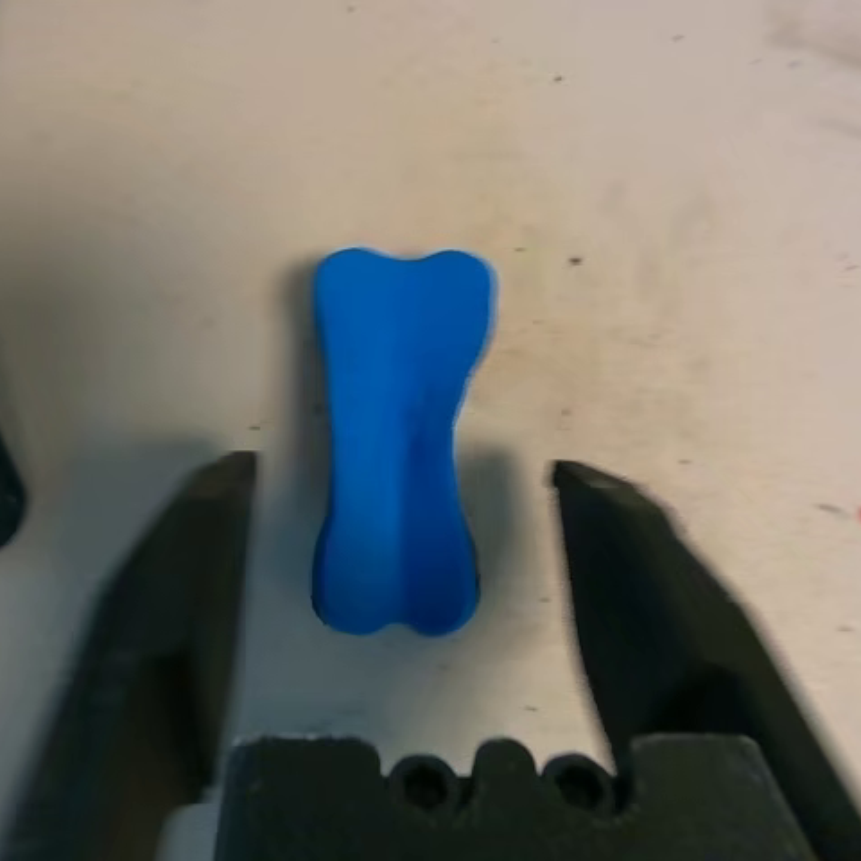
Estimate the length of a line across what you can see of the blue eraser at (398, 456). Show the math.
Real size ~ 6.7 cm
Edges: (393, 624), (405, 259)
Apparent size = sqrt((405 - 393)**2 + (624 - 259)**2) = 365 px
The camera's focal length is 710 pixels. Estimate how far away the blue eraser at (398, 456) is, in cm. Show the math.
Depth = focal length * real size / apparent size = 710 * 6.7 / 365 = 13.0 cm
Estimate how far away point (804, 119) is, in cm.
13.8
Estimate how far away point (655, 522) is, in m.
0.096
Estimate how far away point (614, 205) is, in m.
0.139
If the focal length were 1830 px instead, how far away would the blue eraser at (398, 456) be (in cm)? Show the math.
Depth = focal length * real size / apparent size = 1830 * 6.7 / 365 = 33.6 cm
